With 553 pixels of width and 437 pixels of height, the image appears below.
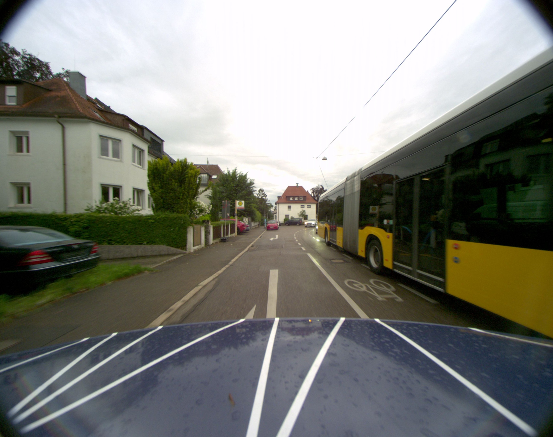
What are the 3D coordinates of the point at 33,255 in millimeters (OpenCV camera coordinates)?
(-4658, 670, 3701)

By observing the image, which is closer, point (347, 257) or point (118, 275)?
point (118, 275)

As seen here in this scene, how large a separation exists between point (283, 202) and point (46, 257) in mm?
56079

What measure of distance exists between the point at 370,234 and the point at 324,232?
21.5ft

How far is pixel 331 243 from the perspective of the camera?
386 inches

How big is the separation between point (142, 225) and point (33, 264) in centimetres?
552

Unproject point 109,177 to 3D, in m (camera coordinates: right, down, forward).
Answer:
(-10.74, -2.76, 12.42)

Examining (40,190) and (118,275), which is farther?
(40,190)

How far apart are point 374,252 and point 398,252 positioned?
116 cm

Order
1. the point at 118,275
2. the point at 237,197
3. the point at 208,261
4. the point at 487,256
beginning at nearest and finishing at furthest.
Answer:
1. the point at 487,256
2. the point at 118,275
3. the point at 208,261
4. the point at 237,197

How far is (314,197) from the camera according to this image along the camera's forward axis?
66.2 m

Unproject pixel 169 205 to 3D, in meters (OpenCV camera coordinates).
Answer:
(-5.20, -0.74, 9.31)

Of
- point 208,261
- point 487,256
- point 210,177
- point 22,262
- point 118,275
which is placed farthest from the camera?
point 210,177

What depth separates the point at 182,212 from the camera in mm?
9806

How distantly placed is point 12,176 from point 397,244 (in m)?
20.0

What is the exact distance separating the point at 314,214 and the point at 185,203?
52522 millimetres

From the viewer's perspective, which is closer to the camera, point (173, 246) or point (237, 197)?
point (173, 246)

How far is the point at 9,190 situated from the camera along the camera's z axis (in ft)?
37.9

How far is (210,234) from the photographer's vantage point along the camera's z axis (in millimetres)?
12010

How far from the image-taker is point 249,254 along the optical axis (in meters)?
10.2

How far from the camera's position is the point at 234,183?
29348 millimetres

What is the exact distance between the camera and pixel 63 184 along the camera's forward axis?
37.8 feet

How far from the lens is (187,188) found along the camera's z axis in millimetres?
9644
